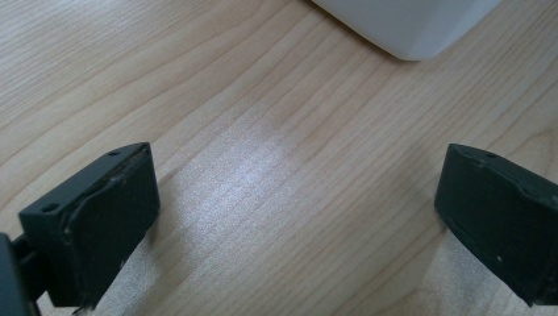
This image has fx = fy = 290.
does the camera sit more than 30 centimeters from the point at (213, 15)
No
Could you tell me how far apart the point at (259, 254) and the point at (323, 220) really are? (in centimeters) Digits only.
2.4
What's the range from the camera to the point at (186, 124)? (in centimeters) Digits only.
11.1
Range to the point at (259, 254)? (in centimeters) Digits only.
9.4
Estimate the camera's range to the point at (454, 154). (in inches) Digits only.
3.1
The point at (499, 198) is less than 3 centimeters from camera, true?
No
